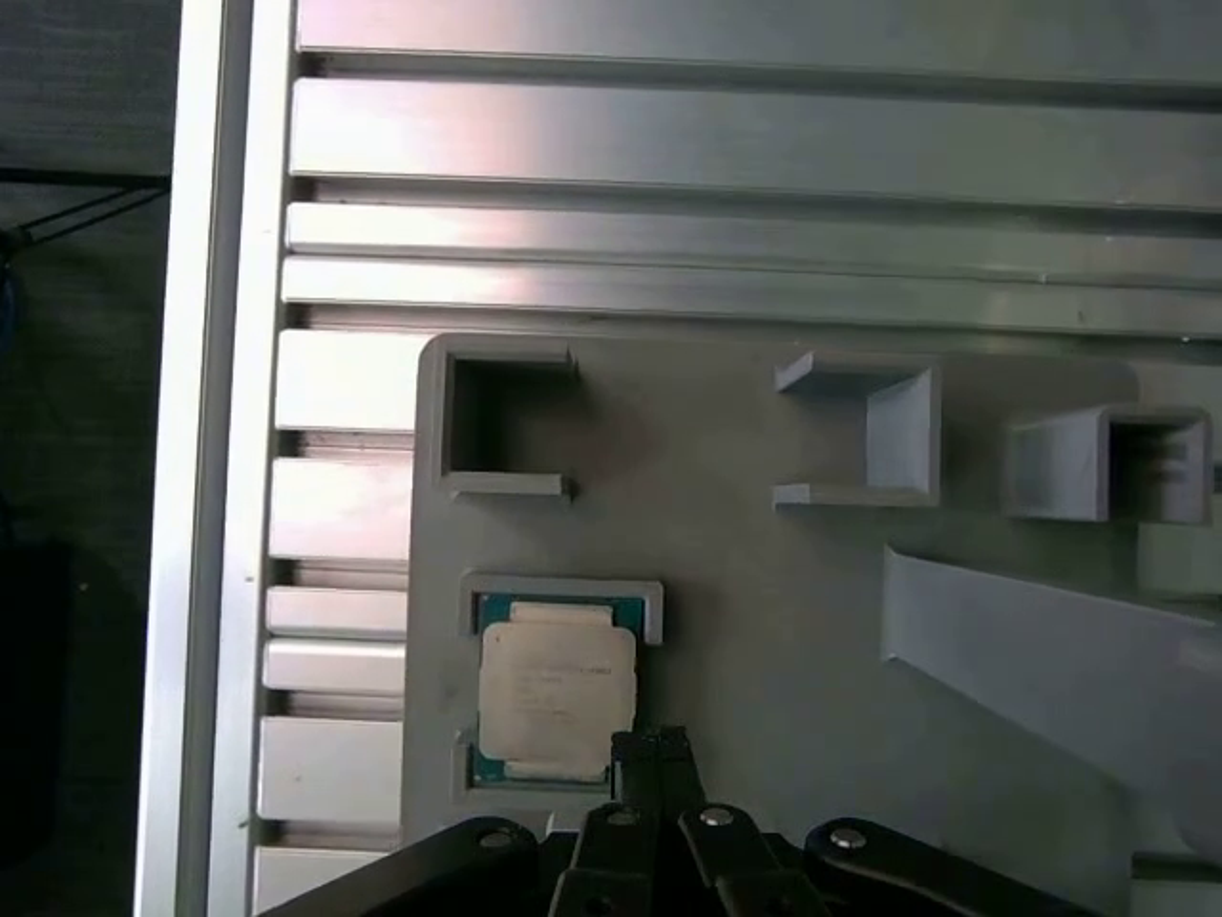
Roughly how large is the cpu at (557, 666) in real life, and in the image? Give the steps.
Actual span ≈ 5.1 cm
Edges: (554, 781), (560, 602)
Span in the image = sqrt((560 - 554)^2 + (781 - 602)^2) = 179 px
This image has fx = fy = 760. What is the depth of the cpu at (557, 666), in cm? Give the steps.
Distance from the camera = focal length * actual span / span in the image = 760 * 5.1 / 179 = 21.7 cm
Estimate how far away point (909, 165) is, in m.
0.23
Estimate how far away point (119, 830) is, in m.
1.06
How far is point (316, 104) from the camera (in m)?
0.24
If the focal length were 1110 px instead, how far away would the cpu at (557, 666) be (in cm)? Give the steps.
Distance from the camera = focal length * actual span / span in the image = 1110 * 5.1 / 179 = 31.6 cm
